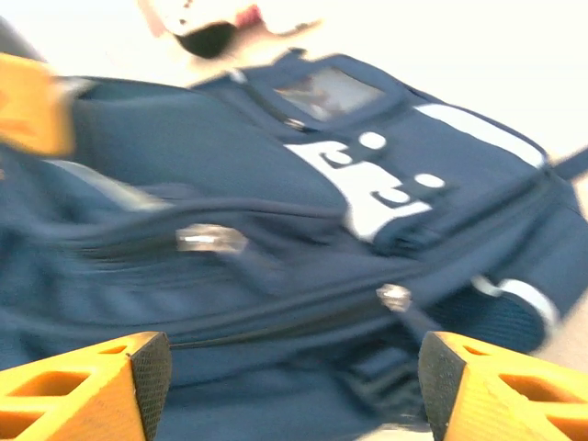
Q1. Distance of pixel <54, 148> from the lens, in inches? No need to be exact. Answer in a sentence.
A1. The range from the camera to pixel <54, 148> is 6 in.

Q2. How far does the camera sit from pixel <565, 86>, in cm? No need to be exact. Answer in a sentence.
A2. The camera sees pixel <565, 86> at a depth of 37 cm.

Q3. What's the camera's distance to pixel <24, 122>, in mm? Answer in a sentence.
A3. Pixel <24, 122> has a depth from the camera of 133 mm.

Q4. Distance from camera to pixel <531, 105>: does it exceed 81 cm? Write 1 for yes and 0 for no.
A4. 0

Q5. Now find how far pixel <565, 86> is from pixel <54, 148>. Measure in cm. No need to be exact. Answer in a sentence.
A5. The vector from pixel <54, 148> to pixel <565, 86> has a length of 45 cm.

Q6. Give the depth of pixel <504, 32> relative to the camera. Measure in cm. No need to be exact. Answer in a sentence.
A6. Relative to the camera, pixel <504, 32> sits at a depth of 44 cm.

